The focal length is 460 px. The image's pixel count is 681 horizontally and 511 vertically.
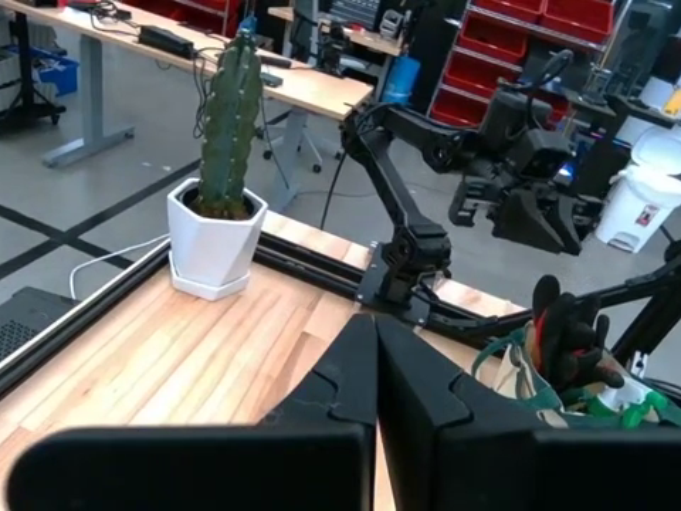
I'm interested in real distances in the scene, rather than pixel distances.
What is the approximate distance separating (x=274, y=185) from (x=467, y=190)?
244.3 cm

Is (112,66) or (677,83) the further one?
(112,66)

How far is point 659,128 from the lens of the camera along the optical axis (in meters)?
3.436

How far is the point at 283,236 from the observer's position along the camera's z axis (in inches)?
35.11

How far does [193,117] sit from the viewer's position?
11.719 ft

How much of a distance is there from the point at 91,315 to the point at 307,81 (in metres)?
1.929

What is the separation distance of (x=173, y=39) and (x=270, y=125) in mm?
1381

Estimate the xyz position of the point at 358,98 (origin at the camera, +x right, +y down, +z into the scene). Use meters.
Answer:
(0.084, -0.764, 2.243)

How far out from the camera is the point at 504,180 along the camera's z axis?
0.521 metres

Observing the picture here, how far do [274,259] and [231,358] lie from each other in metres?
0.238

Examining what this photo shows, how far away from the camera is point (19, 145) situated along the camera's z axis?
2.564 metres

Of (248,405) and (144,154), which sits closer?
(248,405)

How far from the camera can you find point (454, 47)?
401.5cm

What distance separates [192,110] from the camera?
12.143 feet

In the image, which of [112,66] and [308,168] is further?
[112,66]

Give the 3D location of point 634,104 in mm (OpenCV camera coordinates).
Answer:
(2192, -1127, 3440)

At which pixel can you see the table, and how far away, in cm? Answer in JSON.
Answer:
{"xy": [327, 321], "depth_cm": 72.9}

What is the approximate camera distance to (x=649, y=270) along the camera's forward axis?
3.444 m
